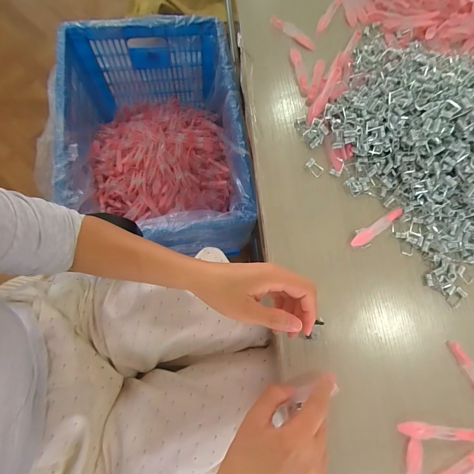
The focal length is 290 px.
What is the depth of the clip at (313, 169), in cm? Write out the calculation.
Opposite edges: (307, 161), (321, 174)
True span: about 2.5 cm
Apparent span = sqrt((321 - 307)^2 + (174 - 161)^2) = 19 px
Distance from the camera = focal length * true span / apparent span = 290 * 2.5 / 19 = 38.2 cm
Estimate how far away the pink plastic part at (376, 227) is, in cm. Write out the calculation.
Opposite edges: (351, 246), (400, 208)
True span: about 7.4 cm
Apparent span = sqrt((400 - 351)^2 + (246 - 208)^2) = 62 px
Distance from the camera = focal length * true span / apparent span = 290 * 7.4 / 62 = 34.6 cm
